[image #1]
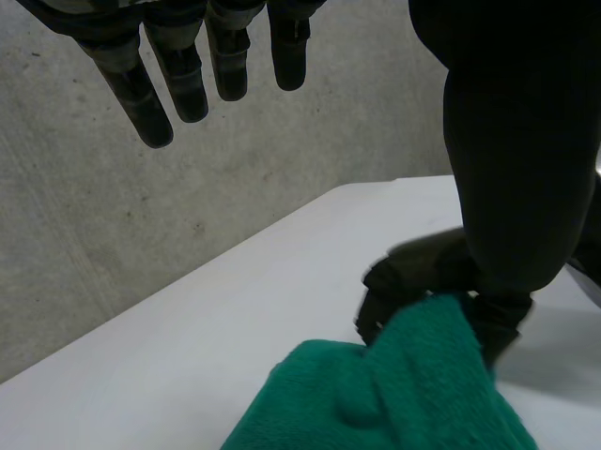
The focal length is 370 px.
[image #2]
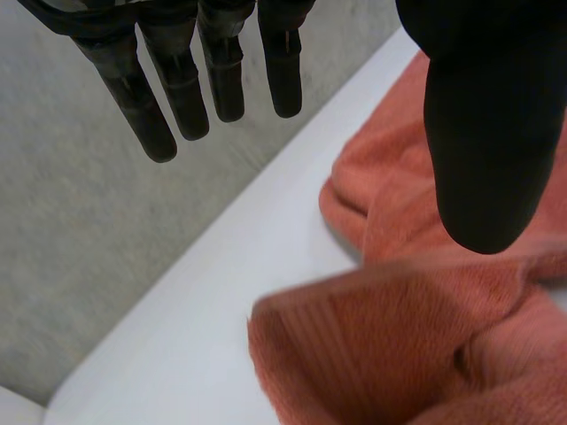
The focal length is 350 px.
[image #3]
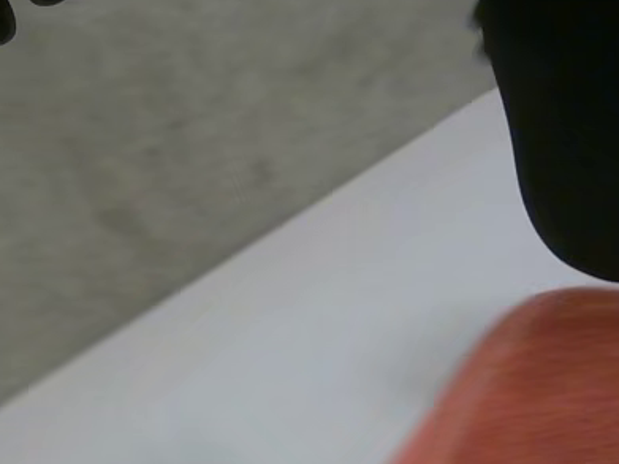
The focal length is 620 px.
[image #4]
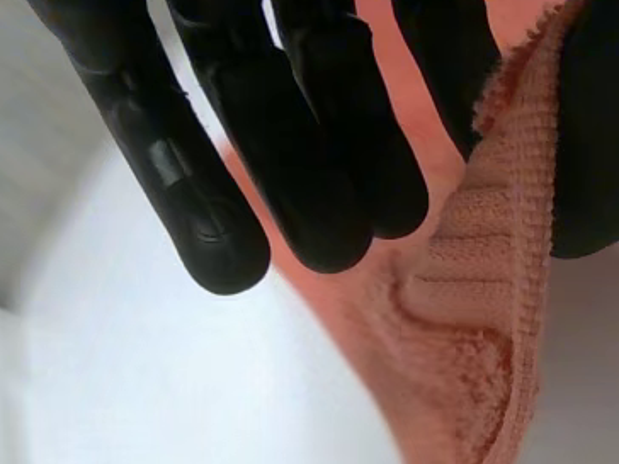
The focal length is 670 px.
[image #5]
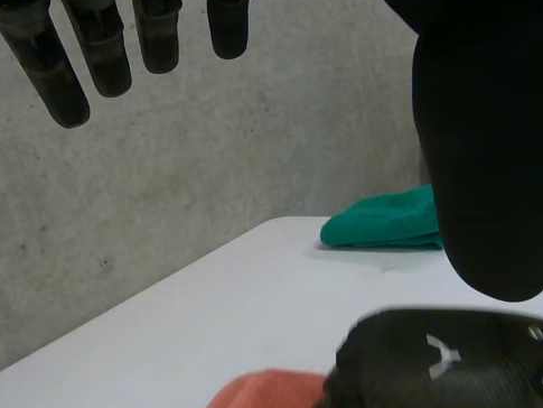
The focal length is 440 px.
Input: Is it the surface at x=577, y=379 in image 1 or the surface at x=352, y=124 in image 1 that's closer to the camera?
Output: The surface at x=577, y=379 in image 1.
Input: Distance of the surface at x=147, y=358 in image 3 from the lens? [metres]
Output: 0.559 meters.
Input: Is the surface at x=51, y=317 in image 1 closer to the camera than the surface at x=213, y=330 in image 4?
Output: No.
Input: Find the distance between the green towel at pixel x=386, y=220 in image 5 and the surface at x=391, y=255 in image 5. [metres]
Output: 0.053 meters.
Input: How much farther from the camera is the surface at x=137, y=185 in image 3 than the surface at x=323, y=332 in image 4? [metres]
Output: 0.369 meters.
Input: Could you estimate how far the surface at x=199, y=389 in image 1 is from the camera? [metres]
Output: 0.380 meters.
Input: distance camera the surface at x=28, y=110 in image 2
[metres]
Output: 0.528 meters.
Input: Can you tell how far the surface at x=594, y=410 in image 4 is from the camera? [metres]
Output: 0.182 meters.
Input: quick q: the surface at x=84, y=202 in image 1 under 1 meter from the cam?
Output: Yes.
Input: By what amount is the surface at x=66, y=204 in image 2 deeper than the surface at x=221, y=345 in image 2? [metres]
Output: 0.206 meters.
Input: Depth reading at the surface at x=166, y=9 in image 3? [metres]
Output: 0.661 meters.
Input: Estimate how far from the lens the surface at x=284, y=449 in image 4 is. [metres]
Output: 0.275 meters.
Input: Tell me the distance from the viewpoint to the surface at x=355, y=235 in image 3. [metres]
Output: 0.635 meters.
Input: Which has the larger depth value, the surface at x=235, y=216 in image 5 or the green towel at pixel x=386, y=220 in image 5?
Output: The surface at x=235, y=216 in image 5.
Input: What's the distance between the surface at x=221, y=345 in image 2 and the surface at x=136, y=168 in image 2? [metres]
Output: 0.384 meters.
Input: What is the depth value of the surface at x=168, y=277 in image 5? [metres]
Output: 0.807 meters.
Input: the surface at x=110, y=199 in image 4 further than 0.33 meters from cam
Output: Yes.
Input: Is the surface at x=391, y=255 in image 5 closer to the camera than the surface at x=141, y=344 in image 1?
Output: No.
